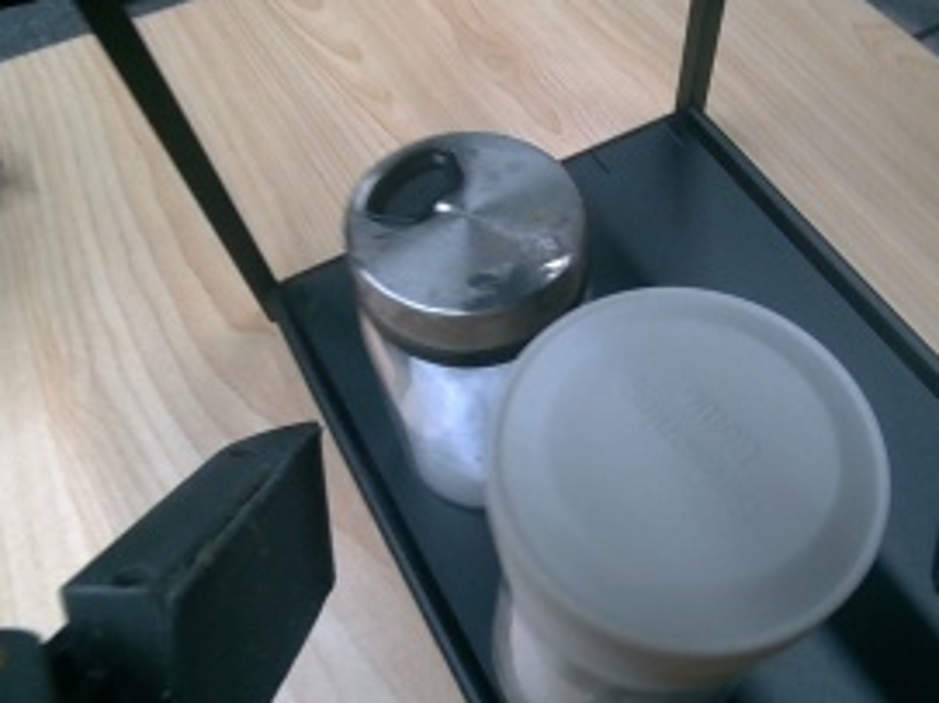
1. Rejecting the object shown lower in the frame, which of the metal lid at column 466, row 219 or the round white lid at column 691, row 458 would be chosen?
the metal lid
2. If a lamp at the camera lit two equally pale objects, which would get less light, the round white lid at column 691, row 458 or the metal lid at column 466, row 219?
the metal lid
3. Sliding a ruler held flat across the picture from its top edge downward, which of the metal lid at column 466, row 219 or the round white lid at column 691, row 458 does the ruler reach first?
the metal lid
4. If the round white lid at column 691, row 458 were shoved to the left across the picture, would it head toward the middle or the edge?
the middle
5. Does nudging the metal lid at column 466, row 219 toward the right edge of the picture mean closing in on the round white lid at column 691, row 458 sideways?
yes
